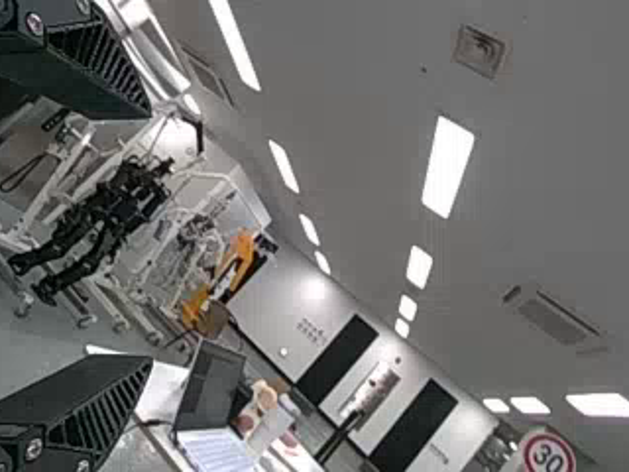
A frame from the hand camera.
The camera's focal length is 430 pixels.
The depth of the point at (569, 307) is 3.584m.
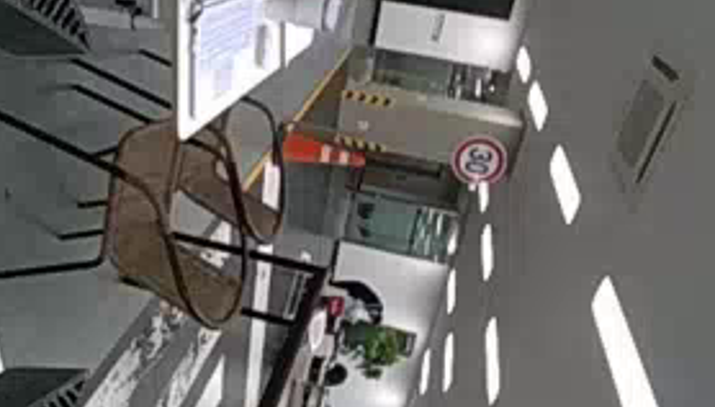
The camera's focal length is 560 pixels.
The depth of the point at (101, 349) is 2.456m.
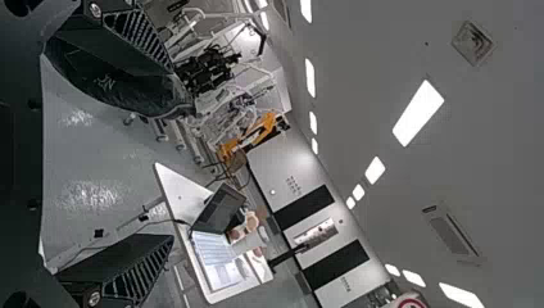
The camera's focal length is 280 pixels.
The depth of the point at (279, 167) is 8.305m.
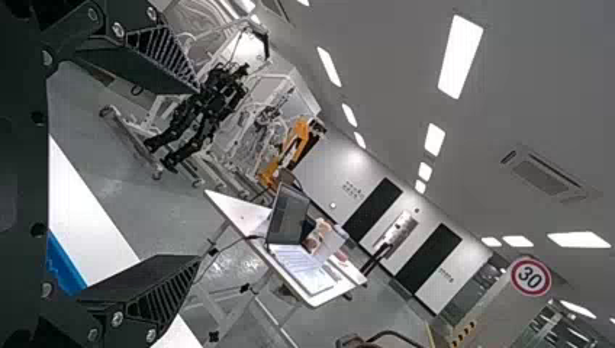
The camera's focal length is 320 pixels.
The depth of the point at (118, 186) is 2.333m.
